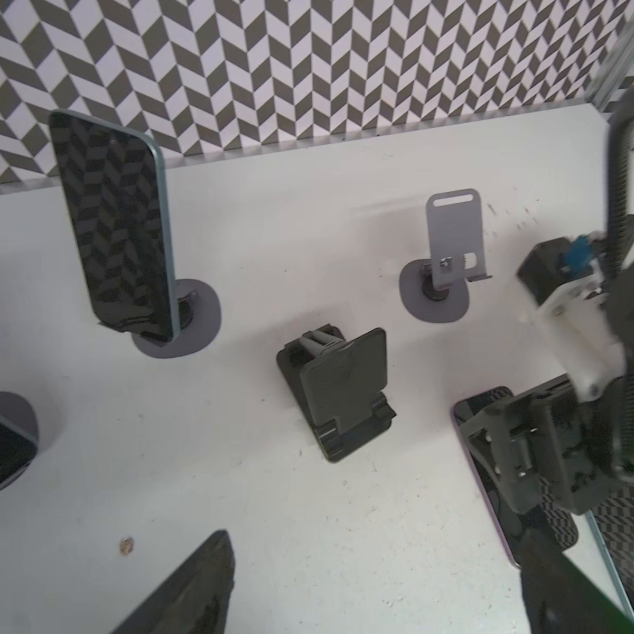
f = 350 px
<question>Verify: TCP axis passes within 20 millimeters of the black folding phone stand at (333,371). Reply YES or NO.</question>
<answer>NO</answer>
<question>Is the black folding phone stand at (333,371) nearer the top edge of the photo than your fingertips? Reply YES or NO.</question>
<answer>YES</answer>
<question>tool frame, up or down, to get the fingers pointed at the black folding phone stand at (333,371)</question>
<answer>down</answer>
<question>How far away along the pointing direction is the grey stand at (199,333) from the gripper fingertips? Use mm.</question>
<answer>roughly 260 millimeters</answer>
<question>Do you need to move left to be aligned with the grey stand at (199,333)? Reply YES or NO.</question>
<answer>YES</answer>
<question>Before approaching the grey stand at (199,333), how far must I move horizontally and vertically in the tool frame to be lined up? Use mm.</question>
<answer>left: 166 millimeters and down: 60 millimeters</answer>
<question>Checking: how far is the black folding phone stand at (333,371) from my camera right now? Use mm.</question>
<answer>roughly 258 millimeters</answer>
